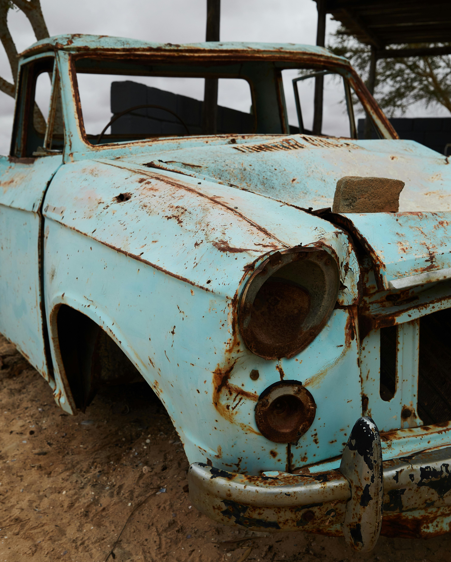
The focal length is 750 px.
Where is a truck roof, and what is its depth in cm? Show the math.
Pixel: (187, 49)
Endpoints: (26, 49), (347, 60)
Apparent span = sqrt((347 - 26)**2 + (60 - 49)**2) = 321 px
True span ~ 118.0 cm
Depth = focal length * true span / apparent span = 750 * 118.0 / 321 = 275.7 cm
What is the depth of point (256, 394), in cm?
178.0
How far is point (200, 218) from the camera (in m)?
1.88
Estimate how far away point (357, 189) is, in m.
2.00
